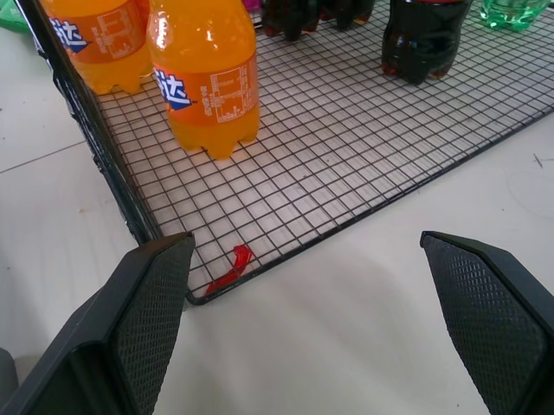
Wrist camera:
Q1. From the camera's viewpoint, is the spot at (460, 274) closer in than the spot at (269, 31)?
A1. Yes

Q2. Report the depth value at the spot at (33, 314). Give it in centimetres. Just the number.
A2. 16.9

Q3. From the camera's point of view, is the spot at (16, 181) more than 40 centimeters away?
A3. No

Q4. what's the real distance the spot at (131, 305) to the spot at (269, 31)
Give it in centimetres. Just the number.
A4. 33.4

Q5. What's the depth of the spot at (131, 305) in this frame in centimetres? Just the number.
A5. 6.4

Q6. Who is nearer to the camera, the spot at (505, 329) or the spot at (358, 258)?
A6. spot at (505, 329)

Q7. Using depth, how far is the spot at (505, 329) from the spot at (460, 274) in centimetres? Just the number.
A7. 1.8

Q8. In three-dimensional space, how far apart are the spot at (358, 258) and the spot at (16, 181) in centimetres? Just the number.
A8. 22.8

